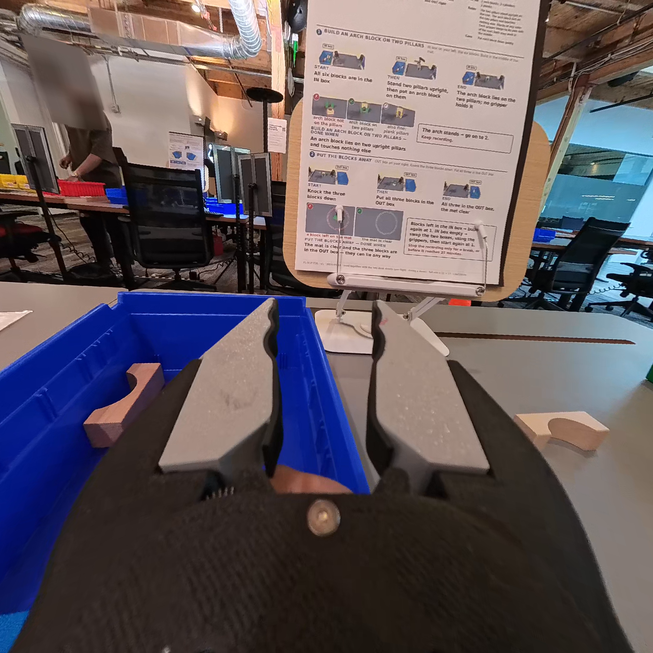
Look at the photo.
| proximity winner the pale arch block @ (562, 432) vs the dark arch block @ (123, 407) | dark arch block |
| sensor-to-worktop @ (530, 381) distance (cm) | 41 |
| farthest of pixel (74, 177) and the blue bin @ (71, 352) | pixel (74, 177) |
